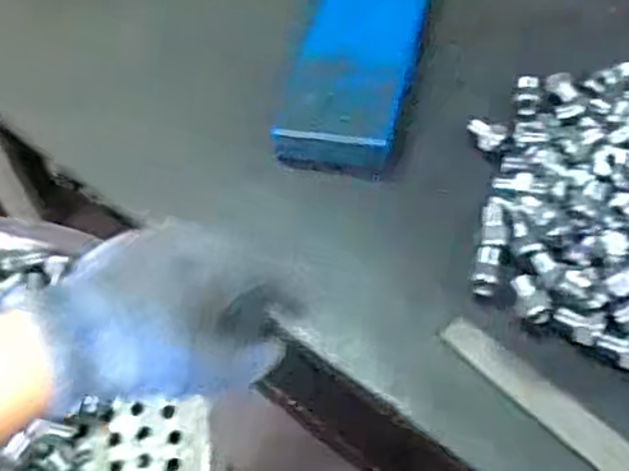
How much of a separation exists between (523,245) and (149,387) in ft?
0.937

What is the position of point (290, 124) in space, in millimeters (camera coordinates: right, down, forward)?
(-18, -83, 591)

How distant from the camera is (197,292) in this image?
331 mm

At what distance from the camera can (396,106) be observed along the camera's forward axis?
0.598 meters

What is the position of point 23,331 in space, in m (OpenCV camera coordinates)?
(-0.109, 0.036, 0.301)

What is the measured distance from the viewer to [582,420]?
1.496 feet

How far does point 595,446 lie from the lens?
1.467ft

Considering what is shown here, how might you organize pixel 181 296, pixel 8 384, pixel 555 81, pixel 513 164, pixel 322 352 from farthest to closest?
pixel 555 81 > pixel 513 164 > pixel 322 352 > pixel 181 296 > pixel 8 384

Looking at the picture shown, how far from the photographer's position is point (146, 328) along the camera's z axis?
1.047ft

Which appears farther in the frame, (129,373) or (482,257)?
(482,257)

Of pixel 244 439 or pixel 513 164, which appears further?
pixel 244 439

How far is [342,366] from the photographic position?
497 mm

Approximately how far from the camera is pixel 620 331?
462mm

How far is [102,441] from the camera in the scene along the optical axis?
538mm

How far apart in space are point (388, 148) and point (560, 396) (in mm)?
214

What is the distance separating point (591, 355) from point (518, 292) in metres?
0.058

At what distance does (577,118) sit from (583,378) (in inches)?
8.46

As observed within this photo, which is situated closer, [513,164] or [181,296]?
[181,296]

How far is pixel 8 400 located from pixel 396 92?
0.397 m

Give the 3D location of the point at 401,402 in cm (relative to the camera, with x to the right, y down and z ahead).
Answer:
(5.4, 10.3, 48.4)

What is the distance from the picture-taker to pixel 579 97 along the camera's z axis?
1.975ft

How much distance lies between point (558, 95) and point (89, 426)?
16.72 inches

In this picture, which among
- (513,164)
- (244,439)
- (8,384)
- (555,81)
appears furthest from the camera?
(244,439)
